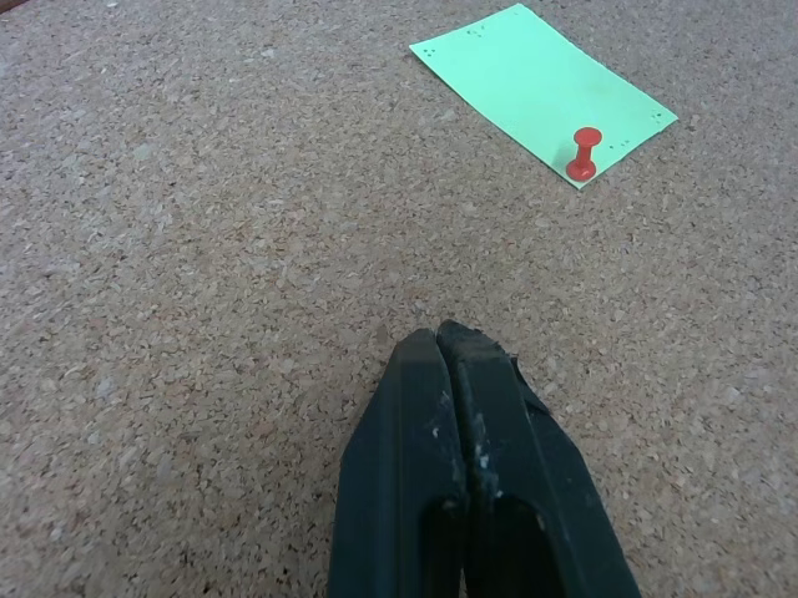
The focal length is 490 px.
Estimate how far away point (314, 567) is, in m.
0.084
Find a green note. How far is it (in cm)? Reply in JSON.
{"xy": [525, 77], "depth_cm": 15.8}
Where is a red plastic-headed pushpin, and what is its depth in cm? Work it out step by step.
Position in the image: (580, 168)
Edges: (578, 181), (588, 127)
Apparent size = √((588 − 578)² + (181 − 127)²) = 55 px
Actual size ≈ 1.5 cm
Distance = focal length × actual size ÷ apparent size = 490 × 1.5 ÷ 55 = 13.4 cm
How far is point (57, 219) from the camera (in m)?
0.117
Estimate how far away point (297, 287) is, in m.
0.111
